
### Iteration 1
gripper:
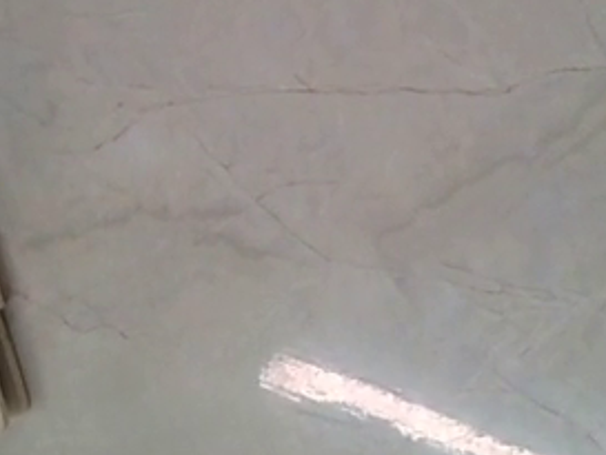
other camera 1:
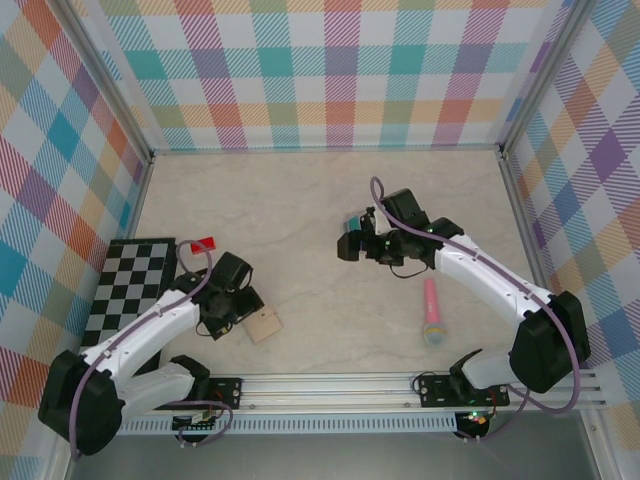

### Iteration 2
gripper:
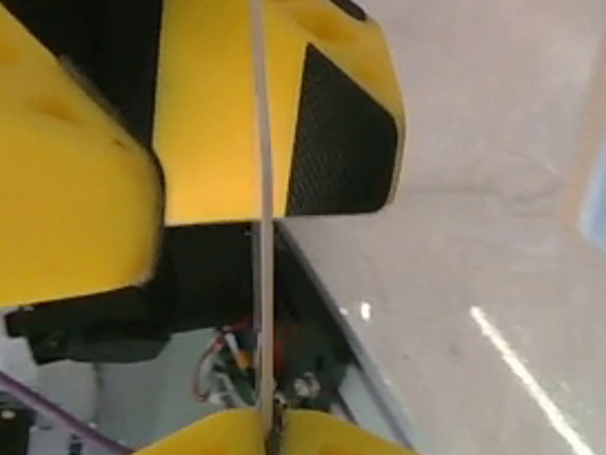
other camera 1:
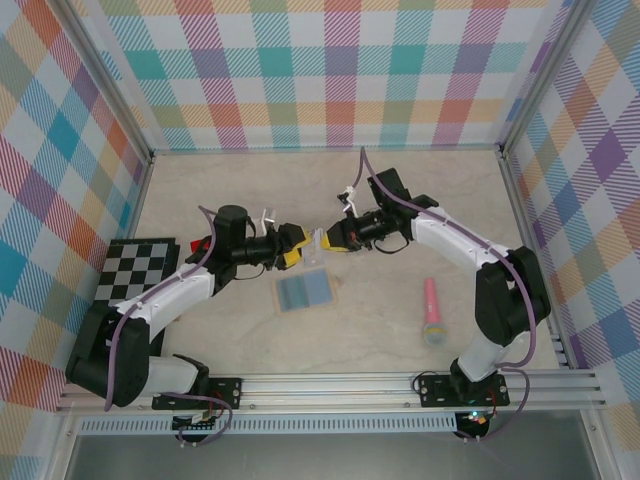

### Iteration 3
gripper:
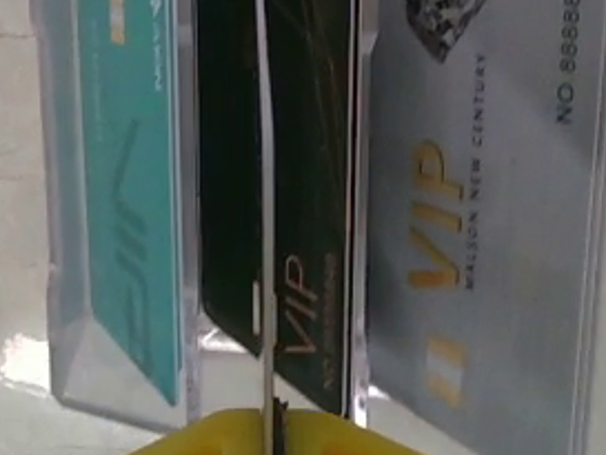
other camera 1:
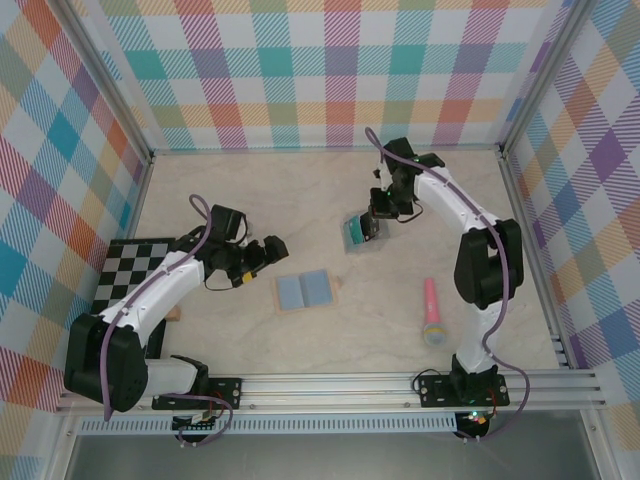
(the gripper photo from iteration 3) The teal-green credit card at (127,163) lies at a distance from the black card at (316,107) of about 2 inches.
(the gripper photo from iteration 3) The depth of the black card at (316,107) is 6 inches.
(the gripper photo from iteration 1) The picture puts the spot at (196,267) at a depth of 11 inches.
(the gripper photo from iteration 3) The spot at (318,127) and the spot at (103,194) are 3 inches apart.
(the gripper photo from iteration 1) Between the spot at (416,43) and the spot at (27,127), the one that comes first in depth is the spot at (416,43).
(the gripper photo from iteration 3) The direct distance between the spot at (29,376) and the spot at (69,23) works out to 4 inches.
